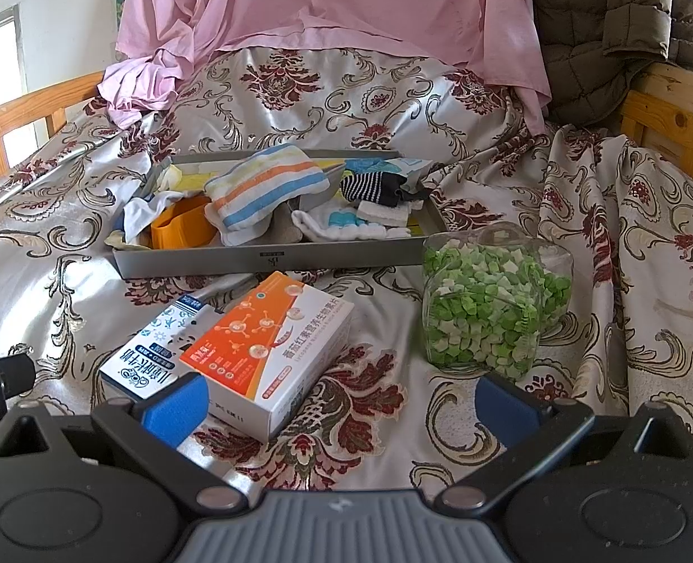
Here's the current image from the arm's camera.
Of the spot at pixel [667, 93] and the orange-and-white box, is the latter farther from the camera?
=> No.
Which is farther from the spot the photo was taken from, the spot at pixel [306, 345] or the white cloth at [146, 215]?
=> The white cloth at [146, 215].
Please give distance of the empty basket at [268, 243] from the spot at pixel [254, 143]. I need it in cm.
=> Empty basket not found.
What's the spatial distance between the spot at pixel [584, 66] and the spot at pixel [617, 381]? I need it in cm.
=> 64.8cm.
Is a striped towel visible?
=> Yes.
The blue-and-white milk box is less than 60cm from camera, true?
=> Yes.
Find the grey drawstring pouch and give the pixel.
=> Grey drawstring pouch not found.
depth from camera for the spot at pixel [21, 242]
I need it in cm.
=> 33.3cm.
